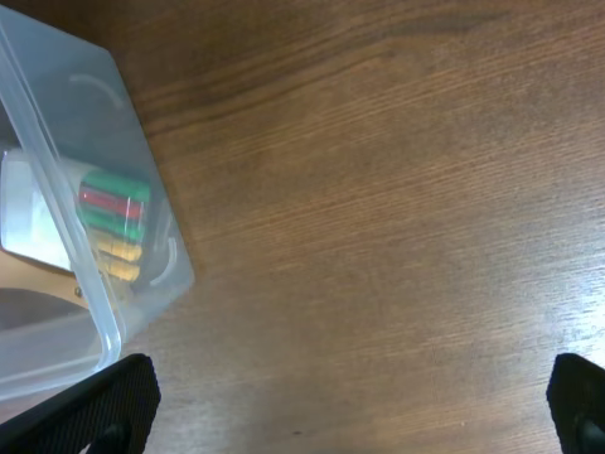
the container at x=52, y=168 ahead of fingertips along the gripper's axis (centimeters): 9.7
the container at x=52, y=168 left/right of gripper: left
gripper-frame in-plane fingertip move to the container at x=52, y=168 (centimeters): left 12.8 / up 2.1
